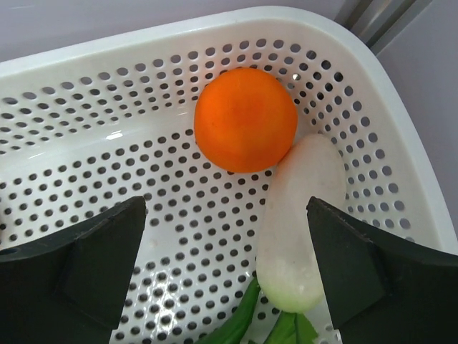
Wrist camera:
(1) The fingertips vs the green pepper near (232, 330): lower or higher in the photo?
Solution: higher
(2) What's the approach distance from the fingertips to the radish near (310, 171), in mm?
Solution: 40 millimetres
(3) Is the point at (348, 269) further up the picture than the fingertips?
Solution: nope
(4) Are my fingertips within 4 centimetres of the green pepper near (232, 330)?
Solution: nope
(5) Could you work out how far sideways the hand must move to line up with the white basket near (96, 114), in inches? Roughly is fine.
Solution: left: 4 inches
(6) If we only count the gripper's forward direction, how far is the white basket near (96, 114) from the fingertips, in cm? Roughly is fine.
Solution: 9 centimetres
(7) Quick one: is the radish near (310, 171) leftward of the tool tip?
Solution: nope
